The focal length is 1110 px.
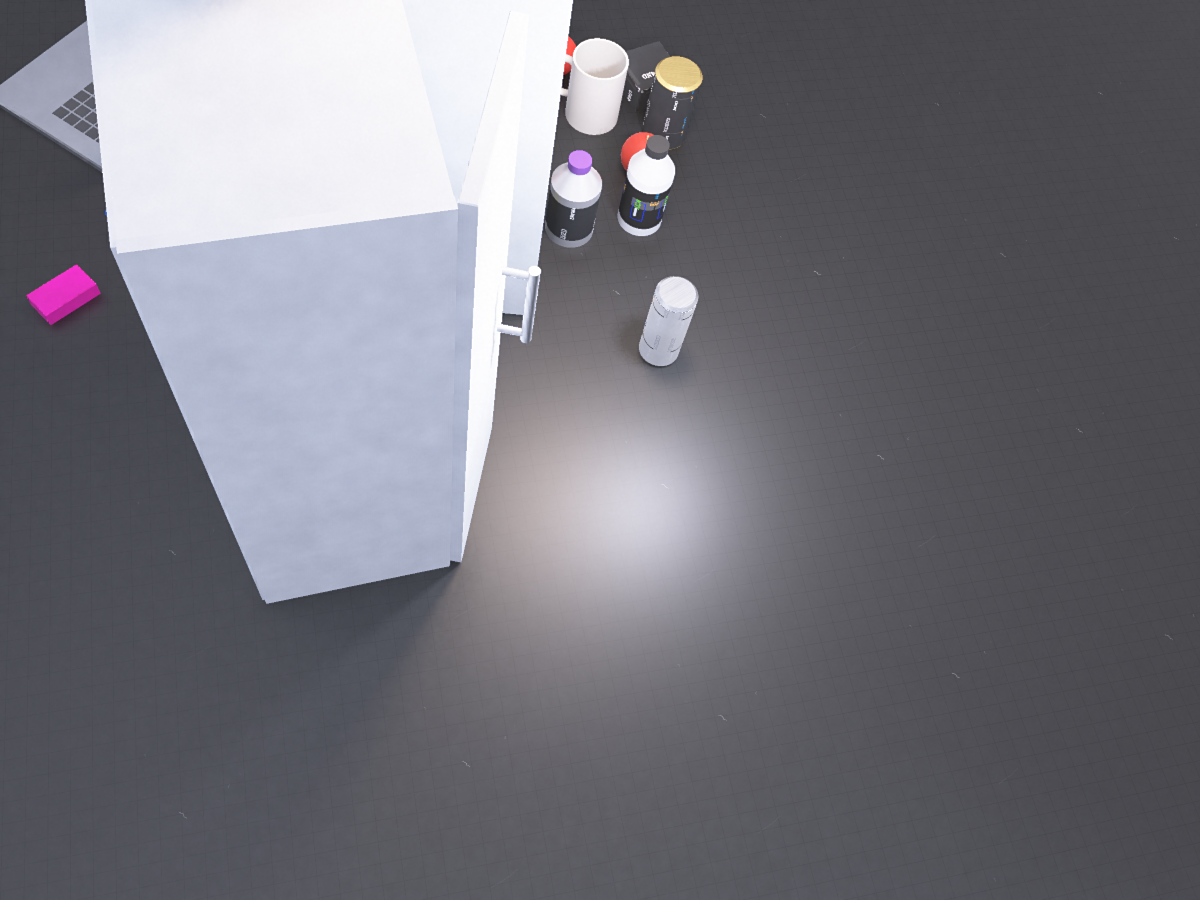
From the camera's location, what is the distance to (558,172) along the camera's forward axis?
1.43 m

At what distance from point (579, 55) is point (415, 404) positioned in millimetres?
825

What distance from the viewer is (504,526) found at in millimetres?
1317

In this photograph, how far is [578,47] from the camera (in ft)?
5.04

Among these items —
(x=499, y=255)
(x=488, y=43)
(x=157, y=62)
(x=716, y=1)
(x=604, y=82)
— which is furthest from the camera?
(x=716, y=1)

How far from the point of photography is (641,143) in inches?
60.53

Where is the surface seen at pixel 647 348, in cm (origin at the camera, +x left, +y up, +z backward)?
(-6.1, 13.0, -141.9)

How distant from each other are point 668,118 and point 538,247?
0.36 m

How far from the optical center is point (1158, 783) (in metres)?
1.28

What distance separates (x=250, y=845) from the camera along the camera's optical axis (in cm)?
112.4

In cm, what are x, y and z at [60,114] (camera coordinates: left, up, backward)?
(72.6, 45.1, -148.8)

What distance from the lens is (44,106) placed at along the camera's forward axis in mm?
1491

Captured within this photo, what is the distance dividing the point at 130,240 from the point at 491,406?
2.078 feet

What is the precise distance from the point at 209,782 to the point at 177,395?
0.51m

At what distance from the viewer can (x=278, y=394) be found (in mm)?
854

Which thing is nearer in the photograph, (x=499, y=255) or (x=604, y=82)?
(x=499, y=255)
